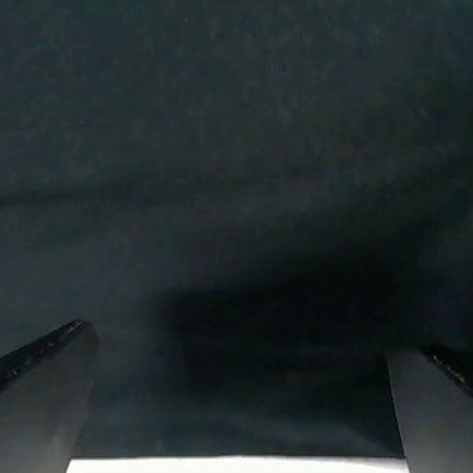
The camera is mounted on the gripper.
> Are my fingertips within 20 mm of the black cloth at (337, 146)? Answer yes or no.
No
